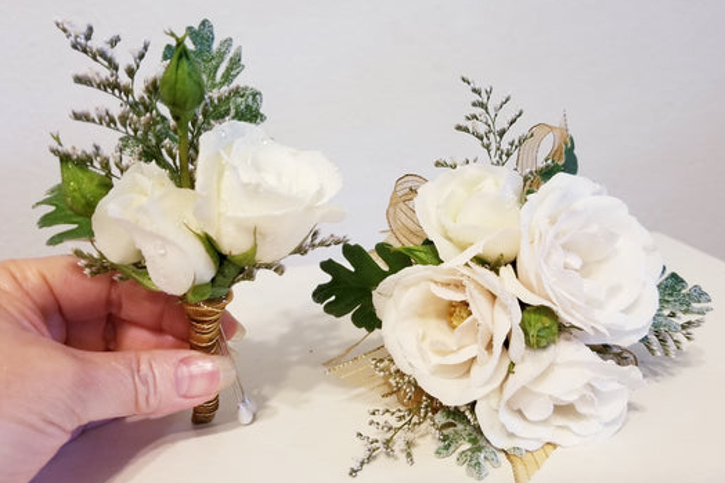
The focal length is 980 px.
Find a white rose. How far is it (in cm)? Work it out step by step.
Position in the image: (590, 260)
Endpoints: (543, 186), (639, 338)
Span in the image = √((639 − 543)² + (338 − 186)²) = 180 px
Physical span ≈ 5.6 cm
Distance = focal length × physical span / span in the image = 980 × 5.6 / 180 = 30.5 cm
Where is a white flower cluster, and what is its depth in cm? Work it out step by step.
Position in the image: (490, 303)
Endpoints: (476, 165), (570, 444)
Span in the image = √((570 − 476)² + (444 − 165)²) = 294 px
Physical span ≈ 9.2 cm
Distance = focal length × physical span / span in the image = 980 × 9.2 / 294 = 30.7 cm
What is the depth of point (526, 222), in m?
0.30
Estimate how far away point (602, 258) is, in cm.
31.4
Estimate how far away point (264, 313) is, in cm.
40.5
